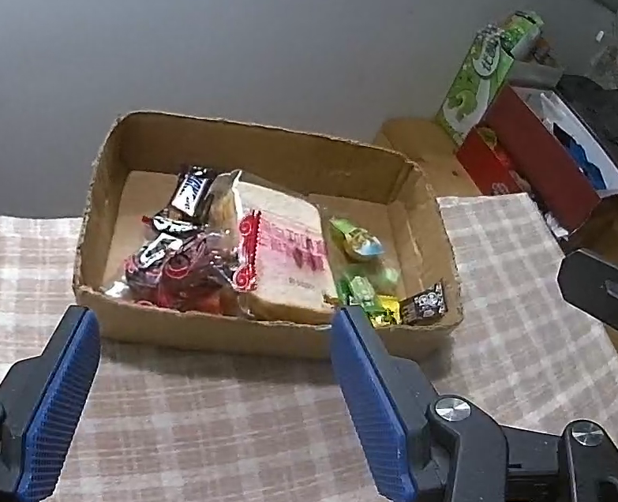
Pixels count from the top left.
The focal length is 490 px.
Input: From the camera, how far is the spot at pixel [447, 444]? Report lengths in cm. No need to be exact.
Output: Estimated at 8 cm.
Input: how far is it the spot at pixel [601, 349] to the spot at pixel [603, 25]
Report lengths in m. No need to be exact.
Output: Approximately 0.99 m.
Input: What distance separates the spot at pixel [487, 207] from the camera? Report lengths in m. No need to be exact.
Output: About 0.51 m.
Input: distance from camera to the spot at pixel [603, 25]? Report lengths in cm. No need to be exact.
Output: It's roughly 100 cm from the lens.
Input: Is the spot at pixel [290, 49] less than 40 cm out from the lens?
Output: Nope.
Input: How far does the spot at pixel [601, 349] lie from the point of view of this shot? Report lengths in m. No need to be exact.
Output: About 0.43 m from the camera.
